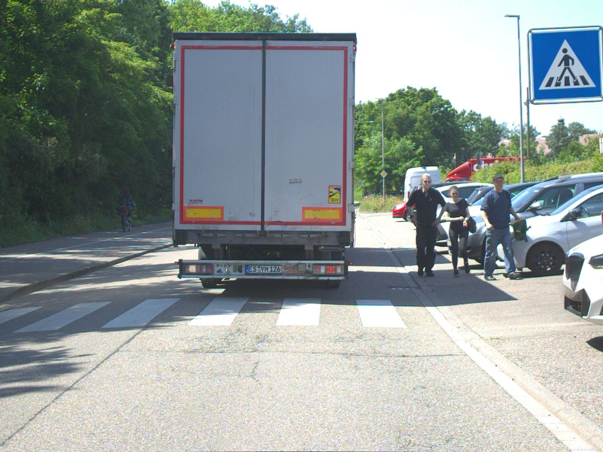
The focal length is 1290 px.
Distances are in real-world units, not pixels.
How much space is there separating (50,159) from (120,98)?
6063 mm

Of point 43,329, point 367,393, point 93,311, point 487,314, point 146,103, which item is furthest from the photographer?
point 146,103

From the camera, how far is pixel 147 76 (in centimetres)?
6102

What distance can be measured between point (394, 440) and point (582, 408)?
5.89ft

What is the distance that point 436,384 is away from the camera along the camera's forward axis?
10.4m

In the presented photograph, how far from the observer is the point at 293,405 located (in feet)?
30.2

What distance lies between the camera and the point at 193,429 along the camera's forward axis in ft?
27.1

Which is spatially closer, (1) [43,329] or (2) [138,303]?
(1) [43,329]

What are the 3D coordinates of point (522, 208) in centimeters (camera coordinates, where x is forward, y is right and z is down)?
(2169, 372, -29)

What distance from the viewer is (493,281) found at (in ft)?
69.4

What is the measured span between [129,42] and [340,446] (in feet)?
174

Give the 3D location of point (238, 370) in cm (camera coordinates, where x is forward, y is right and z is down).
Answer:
(1100, -53, 123)

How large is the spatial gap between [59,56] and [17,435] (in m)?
40.2

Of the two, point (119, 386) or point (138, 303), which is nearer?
point (119, 386)

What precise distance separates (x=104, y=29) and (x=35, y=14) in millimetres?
12564

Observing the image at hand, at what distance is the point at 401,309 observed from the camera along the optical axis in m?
17.2

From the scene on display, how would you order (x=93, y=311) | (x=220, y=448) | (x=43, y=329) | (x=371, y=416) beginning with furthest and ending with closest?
(x=93, y=311)
(x=43, y=329)
(x=371, y=416)
(x=220, y=448)

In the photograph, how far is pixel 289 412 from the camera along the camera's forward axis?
895cm

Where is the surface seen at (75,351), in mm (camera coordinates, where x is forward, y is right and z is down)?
(12652, -2215, 1225)

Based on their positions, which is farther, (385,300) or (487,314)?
(385,300)

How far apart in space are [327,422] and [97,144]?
42.7 metres

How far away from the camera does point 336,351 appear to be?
12470 millimetres

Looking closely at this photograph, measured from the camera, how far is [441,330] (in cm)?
1443
